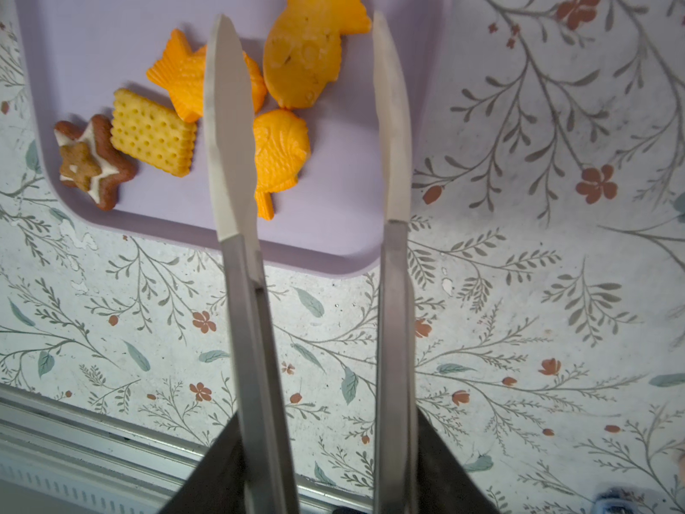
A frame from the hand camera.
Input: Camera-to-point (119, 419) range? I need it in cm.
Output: Approx. 25.6cm.
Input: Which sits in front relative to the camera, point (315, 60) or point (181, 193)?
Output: Point (315, 60).
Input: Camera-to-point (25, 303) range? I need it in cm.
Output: Approx. 22.5cm.
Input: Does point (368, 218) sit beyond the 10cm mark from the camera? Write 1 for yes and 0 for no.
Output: 1
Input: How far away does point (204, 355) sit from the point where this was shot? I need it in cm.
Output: Approx. 21.9cm.
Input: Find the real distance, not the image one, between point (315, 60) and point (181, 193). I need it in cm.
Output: Approx. 11.1cm.
